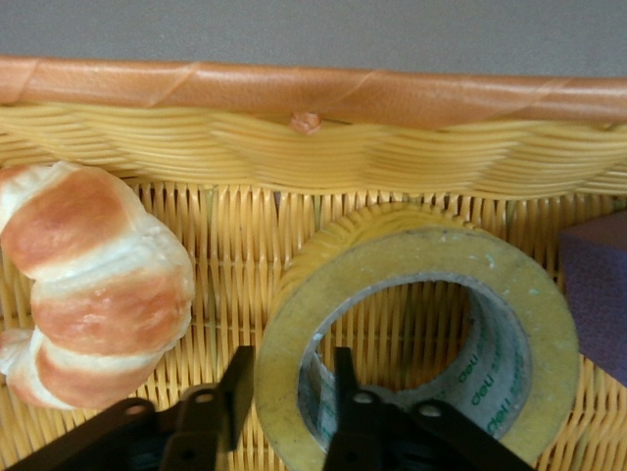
Is the tape at (422, 324) set back farther from the camera than the croissant at (88, 285)? Answer yes or no.
Yes.
Estimate how far from the lens the surface at (336, 219) is.
16.4 cm.
the depth at the surface at (372, 444)?
8.9 cm.
I'm trying to figure out how much farther back the surface at (448, 359) is than the surface at (432, 64). Any idea?
2.8 cm.
